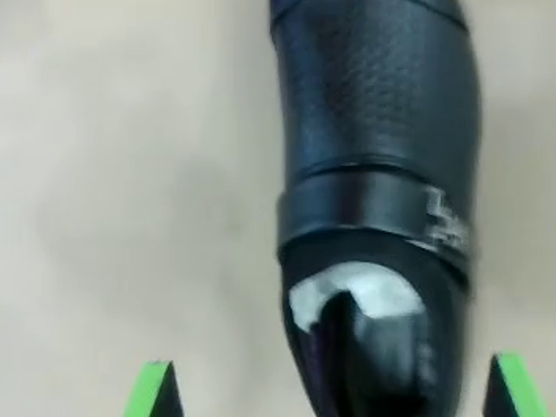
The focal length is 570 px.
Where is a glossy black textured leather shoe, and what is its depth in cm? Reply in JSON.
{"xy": [379, 89], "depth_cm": 21.6}
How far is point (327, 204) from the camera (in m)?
0.206
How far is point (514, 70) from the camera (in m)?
0.252
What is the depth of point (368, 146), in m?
0.210
